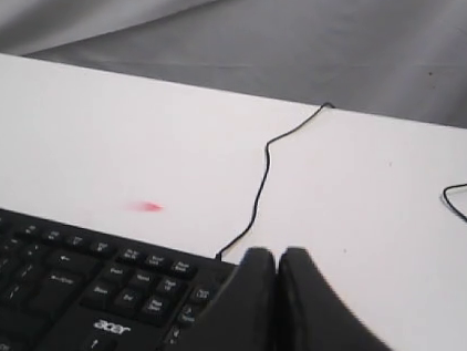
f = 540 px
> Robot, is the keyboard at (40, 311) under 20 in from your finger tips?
yep
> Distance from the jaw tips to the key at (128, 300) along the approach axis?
18.6 cm
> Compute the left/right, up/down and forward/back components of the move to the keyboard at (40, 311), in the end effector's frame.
left by 13.5 cm, down by 12.3 cm, forward by 17.5 cm
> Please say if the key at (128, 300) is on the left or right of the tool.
left
